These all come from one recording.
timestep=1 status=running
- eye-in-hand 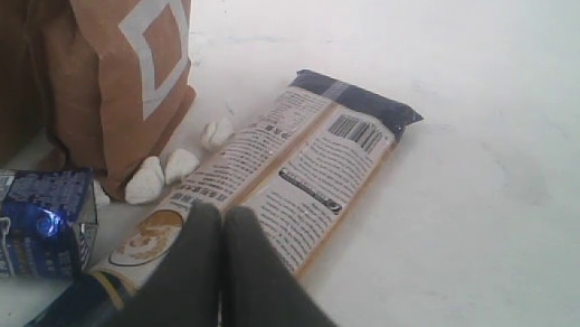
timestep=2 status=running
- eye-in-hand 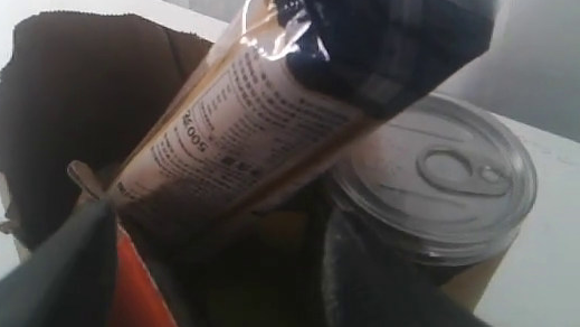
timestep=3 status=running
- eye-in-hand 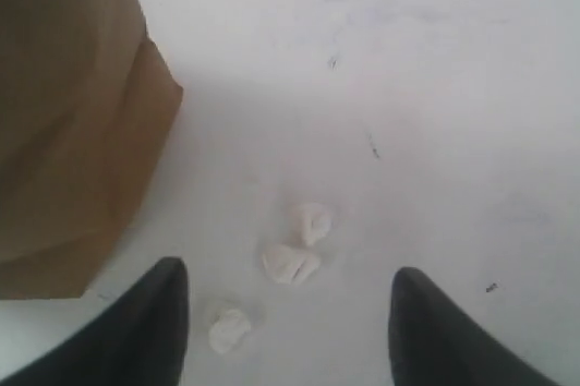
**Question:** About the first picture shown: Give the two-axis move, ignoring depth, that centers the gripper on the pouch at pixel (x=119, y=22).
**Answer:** Left: 5.3 cm, up: 0.7 cm.

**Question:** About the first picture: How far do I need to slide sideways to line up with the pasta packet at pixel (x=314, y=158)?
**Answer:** Right: 6.1 cm.

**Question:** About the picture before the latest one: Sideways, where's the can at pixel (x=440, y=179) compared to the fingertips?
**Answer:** Right: 7.9 cm.

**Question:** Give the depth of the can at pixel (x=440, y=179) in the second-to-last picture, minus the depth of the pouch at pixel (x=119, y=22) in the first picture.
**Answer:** -9.8 cm.

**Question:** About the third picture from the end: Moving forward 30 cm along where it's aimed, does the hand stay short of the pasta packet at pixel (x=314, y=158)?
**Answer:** No.

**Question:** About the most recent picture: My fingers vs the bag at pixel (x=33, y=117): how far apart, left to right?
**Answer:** Left: 9.1 cm.

